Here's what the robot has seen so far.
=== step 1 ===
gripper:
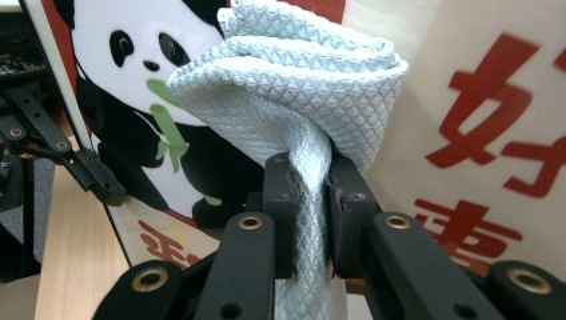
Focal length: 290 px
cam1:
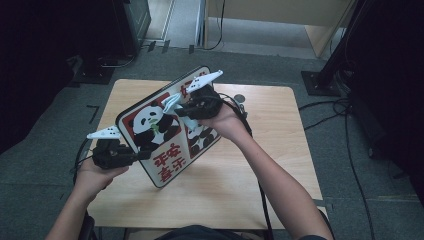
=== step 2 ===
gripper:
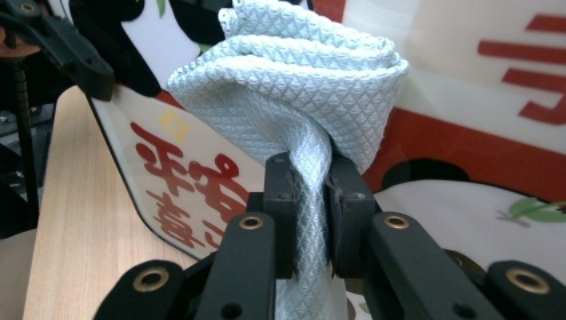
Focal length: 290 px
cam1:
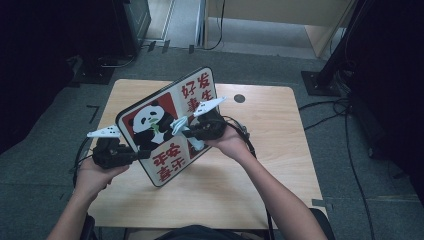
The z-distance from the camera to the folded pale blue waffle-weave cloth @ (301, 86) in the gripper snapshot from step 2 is 7.5 centimeters.
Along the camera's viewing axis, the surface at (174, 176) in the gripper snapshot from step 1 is 15.8 centimeters out.
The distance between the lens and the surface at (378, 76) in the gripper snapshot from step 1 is 7.1 centimeters.
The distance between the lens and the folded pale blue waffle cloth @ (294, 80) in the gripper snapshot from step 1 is 7.5 centimeters.
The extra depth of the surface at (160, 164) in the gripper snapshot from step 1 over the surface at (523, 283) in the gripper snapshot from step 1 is 10.2 centimeters.
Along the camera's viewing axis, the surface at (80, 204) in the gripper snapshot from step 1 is 36.5 centimeters out.
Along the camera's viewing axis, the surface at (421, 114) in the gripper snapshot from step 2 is 7.8 centimeters out.
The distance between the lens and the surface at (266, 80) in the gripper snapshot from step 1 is 7.7 centimeters.
